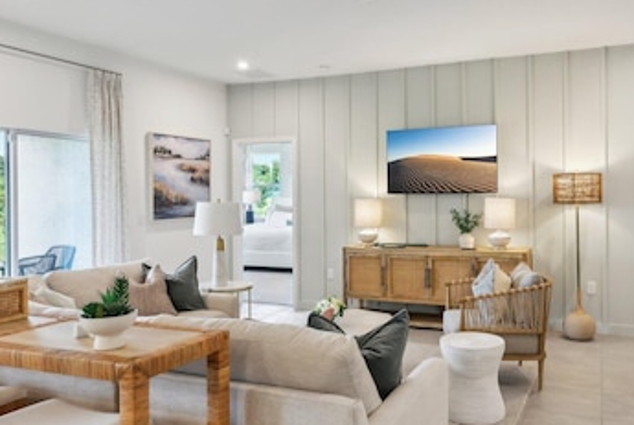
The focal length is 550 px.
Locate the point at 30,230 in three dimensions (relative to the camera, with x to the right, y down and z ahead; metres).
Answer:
(-2.51, 0.16, 5.20)

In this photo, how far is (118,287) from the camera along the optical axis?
5.53ft

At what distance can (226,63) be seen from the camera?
6.03 m

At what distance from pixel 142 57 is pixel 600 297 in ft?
17.4

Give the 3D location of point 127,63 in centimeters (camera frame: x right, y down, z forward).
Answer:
(-193, -155, 594)

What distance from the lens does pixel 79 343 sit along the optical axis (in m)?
1.68

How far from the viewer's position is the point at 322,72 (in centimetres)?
638

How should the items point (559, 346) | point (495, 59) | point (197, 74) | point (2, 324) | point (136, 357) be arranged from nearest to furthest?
1. point (136, 357)
2. point (2, 324)
3. point (559, 346)
4. point (495, 59)
5. point (197, 74)

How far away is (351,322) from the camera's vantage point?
4119mm

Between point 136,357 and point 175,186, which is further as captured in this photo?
point 175,186

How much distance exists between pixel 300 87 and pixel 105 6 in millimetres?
2813

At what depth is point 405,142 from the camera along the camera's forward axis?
19.7 ft

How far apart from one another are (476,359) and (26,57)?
4.49 metres

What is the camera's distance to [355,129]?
21.1 feet

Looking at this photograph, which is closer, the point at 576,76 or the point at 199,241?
the point at 576,76

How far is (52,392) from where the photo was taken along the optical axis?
2.23 meters

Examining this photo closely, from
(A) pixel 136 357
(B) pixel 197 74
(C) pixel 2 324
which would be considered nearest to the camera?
(A) pixel 136 357

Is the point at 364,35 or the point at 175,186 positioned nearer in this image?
the point at 364,35

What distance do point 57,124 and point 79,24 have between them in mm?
969

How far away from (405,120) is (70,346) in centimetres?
501

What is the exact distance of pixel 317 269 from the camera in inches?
264

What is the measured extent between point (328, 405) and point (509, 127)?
4.56 meters

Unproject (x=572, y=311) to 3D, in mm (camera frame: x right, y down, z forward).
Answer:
(2552, 985, 5170)
